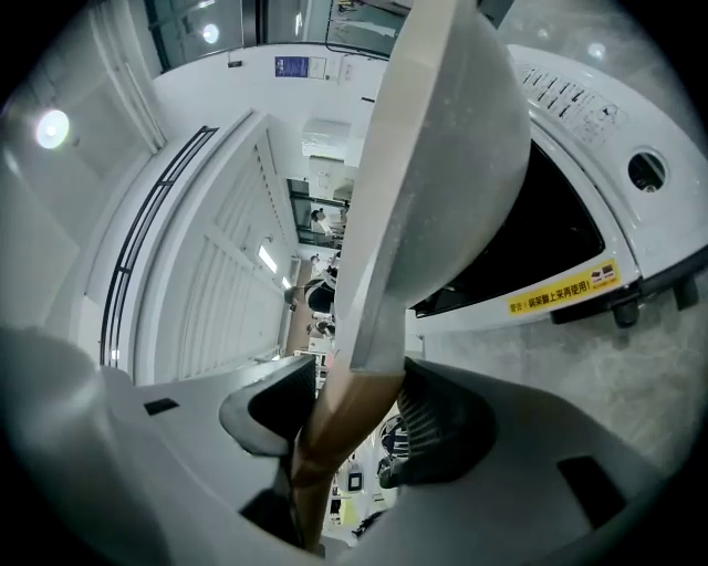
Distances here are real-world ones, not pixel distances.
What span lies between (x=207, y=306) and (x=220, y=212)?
1145 millimetres

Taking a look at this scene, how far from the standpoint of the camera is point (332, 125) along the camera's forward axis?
1641 millimetres

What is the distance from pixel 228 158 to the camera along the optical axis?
3.935ft

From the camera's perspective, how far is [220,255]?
1.783 m

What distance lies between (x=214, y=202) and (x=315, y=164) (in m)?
1.408

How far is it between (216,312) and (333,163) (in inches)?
100.08

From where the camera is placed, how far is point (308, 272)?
14.449 feet

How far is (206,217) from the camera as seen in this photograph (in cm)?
120.0

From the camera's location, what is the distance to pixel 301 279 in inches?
171.64

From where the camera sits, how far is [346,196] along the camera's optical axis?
2540 millimetres

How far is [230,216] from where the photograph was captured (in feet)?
5.978

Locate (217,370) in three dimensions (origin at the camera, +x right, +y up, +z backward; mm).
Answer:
(-1834, -1252, -1696)

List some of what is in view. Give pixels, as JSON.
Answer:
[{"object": "pan", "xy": [443, 167]}, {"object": "handle", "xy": [344, 426]}]

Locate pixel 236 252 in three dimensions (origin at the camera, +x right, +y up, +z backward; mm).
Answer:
(-1586, 343, -1966)

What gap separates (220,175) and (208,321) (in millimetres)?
1687
